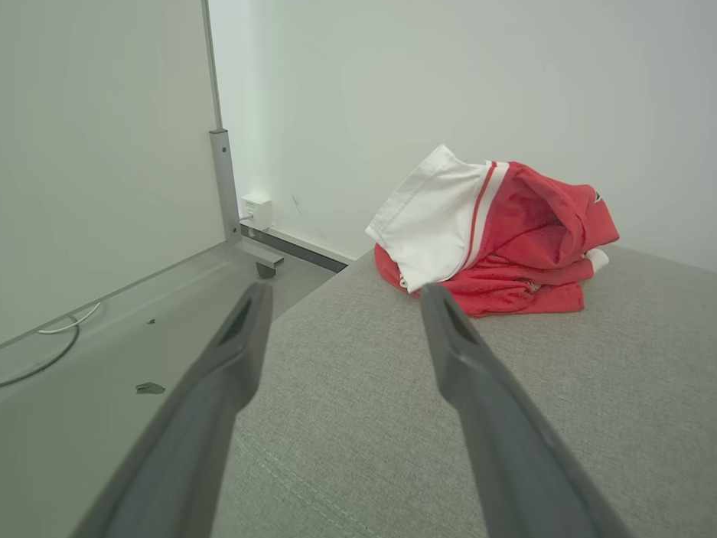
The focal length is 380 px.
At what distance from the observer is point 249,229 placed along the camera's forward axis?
1150 millimetres

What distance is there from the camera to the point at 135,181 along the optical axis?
760 mm

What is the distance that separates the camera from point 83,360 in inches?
29.68

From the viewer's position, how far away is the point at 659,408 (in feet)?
0.90

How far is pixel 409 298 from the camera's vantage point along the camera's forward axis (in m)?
0.39

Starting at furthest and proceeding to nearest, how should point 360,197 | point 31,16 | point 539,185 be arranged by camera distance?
point 360,197 > point 31,16 > point 539,185

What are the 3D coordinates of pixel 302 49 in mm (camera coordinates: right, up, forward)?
(-128, 502, 831)

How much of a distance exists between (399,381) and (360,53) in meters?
0.71

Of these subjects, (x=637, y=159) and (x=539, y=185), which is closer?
(x=539, y=185)

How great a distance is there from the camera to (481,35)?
0.65 metres

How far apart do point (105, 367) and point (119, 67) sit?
597 mm

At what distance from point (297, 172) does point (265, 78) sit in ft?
0.81

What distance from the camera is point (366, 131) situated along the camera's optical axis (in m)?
0.83

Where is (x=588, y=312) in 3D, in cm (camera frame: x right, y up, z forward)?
(21.1, -4.0, 36.1)

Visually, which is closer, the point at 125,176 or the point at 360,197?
the point at 125,176

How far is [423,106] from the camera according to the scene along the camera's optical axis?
0.75 metres

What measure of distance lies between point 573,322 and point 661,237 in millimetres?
429

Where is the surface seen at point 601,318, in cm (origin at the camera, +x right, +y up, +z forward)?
(21.8, -4.5, 35.3)

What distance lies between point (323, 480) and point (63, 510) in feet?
1.62

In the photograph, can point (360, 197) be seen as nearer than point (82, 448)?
No

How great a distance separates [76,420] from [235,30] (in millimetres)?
928

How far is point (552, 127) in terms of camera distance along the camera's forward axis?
650mm

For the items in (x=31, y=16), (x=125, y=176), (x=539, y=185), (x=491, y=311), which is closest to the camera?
(x=539, y=185)
